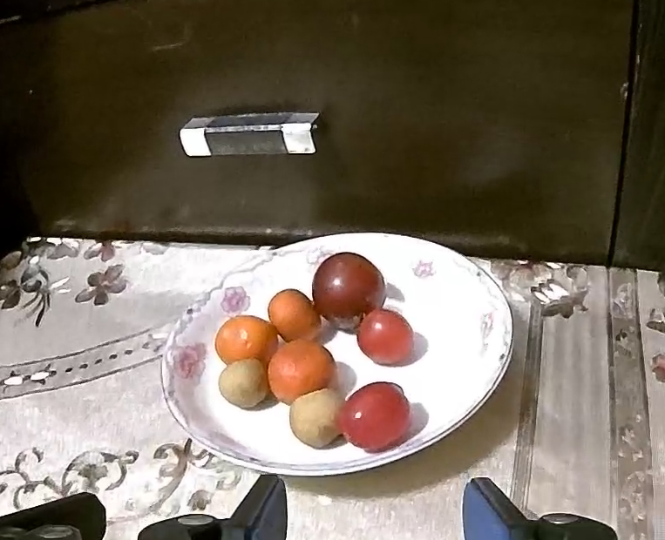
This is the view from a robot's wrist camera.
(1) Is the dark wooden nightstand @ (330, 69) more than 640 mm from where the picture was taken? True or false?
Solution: false
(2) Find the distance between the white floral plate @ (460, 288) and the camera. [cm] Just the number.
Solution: 35.6
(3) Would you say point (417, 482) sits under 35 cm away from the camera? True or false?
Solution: true
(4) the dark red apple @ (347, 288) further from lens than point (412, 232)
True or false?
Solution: false
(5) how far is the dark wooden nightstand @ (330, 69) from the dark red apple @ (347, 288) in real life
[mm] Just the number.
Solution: 130
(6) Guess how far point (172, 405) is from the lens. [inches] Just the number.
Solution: 11.9
